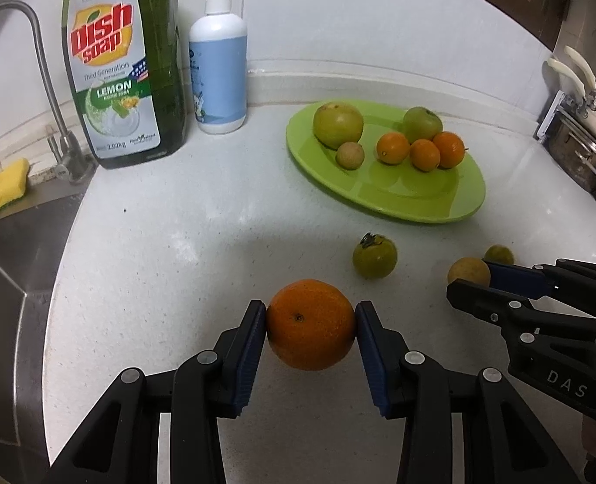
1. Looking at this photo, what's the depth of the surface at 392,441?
4.3 in.
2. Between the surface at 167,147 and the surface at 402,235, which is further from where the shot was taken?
The surface at 167,147.
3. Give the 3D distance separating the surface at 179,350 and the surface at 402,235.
7.1 in.
